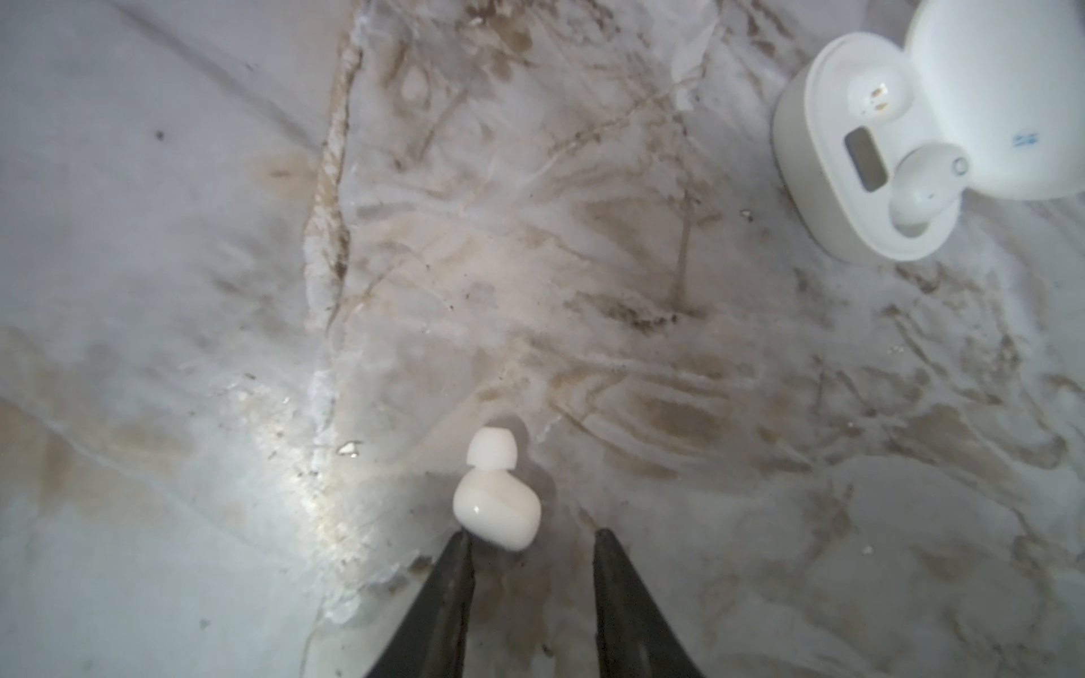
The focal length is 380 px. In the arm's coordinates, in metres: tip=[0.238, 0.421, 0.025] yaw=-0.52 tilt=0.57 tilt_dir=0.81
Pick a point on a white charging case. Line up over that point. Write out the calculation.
White charging case: at (981, 86)
Spot straight below the gripper: (533, 543)
Gap right in the picture: about 0.119 m
Gap up in the picture: about 0.116 m
Picture right, in the arm's axes = (cos(yaw), sin(yaw)) = (cos(-0.52), sin(-0.52)) = (0.868, -0.497)
Picture up, in the arm's axes = (-sin(yaw), cos(yaw)) = (0.497, 0.868)
Move = gap right * picture right + gap up * picture up = 0.119 * (0.868, -0.497) + 0.116 * (0.497, 0.868) = (0.161, 0.042) m
Target = tip + move = (0.238, 0.421) + (0.161, 0.042) = (0.399, 0.463) m
Distance to move = sqrt(0.161^2 + 0.042^2) = 0.166 m
Already lined up (within 0.02 m)? 0.166 >= 0.02, so no
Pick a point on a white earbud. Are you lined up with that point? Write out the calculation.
White earbud: at (932, 175)
Spot straight below the gripper: (533, 543)
Gap right in the picture: about 0.100 m
Gap up in the picture: about 0.089 m
Picture right, in the arm's axes = (cos(yaw), sin(yaw)) = (cos(-0.52), sin(-0.52)) = (0.868, -0.497)
Picture up, in the arm's axes = (-sin(yaw), cos(yaw)) = (0.497, 0.868)
Move = gap right * picture right + gap up * picture up = 0.100 * (0.868, -0.497) + 0.089 * (0.497, 0.868) = (0.131, 0.028) m
Target = tip + move = (0.238, 0.421) + (0.131, 0.028) = (0.369, 0.449) m
Distance to move = sqrt(0.131^2 + 0.028^2) = 0.134 m
Lined up (within 0.02 m)? 0.134 >= 0.02, so no
